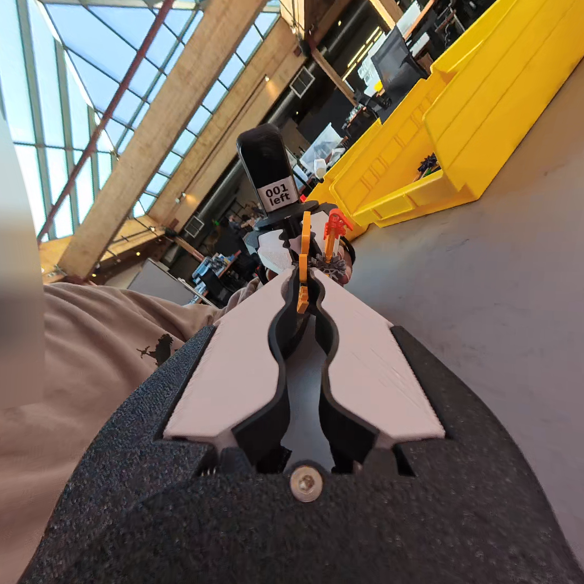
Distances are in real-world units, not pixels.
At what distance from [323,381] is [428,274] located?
0.233 m

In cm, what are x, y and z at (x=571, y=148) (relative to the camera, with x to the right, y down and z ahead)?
(22.9, -11.6, 22.6)

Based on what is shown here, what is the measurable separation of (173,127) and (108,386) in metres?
5.597

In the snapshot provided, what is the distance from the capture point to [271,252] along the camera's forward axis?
0.226 metres

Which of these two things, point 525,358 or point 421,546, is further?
point 525,358

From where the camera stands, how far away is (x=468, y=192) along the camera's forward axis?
0.282 metres

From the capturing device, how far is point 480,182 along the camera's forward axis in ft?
0.922

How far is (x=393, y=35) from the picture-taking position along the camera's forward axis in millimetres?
2928

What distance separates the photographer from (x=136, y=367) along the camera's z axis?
12.84 inches

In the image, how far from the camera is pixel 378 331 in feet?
0.305

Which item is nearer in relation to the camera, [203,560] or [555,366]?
[203,560]

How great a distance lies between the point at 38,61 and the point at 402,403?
7.009 meters

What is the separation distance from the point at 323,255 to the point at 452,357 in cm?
10.9

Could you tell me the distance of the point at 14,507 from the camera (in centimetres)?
20.3

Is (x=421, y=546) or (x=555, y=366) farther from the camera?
(x=555, y=366)

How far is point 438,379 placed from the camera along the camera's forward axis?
7.5 cm

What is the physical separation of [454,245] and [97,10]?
24.202 feet

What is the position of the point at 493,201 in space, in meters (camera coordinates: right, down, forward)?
(0.191, -0.084, 0.263)

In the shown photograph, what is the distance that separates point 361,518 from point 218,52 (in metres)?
5.842

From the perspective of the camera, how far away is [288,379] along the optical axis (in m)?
0.365

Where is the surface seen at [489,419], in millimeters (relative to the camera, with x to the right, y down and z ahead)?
(47, 30, 64)
